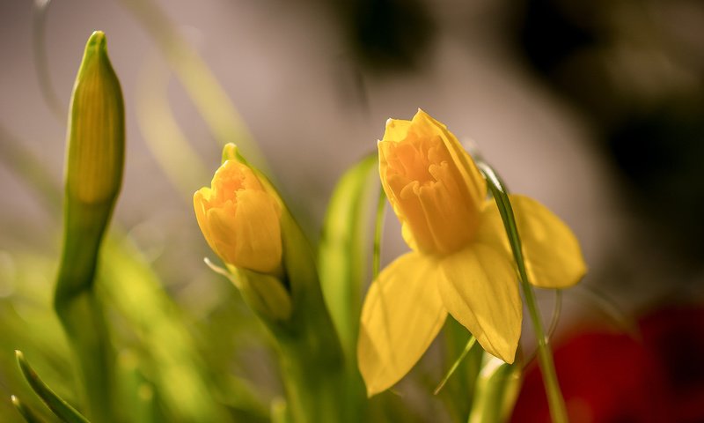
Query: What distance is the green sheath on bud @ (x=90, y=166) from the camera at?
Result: Roughly 173 millimeters
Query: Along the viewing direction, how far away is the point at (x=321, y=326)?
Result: Roughly 176 millimeters
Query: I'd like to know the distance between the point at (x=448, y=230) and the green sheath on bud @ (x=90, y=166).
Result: Roughly 62 millimeters
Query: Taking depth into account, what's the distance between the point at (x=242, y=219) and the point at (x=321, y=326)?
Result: Roughly 31 millimeters
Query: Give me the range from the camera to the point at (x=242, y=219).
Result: Roughly 154 millimeters
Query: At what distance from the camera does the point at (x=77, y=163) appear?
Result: Roughly 172 millimeters
